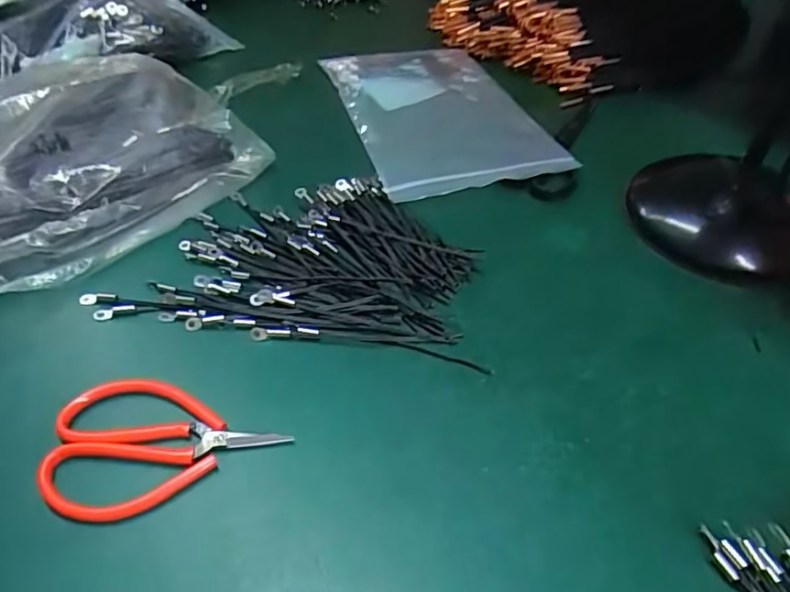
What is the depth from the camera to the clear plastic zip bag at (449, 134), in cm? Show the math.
Opposite edges: (319, 61), (579, 167)
Actual size across the view ≈ 25.2 cm
Size in pixels = √((579 - 319)² + (167 - 61)²) = 281 px
Focal length ≈ 570 px
Distance from the camera = focal length × actual size / size in pixels = 570 × 25.2 / 281 = 51.1 cm
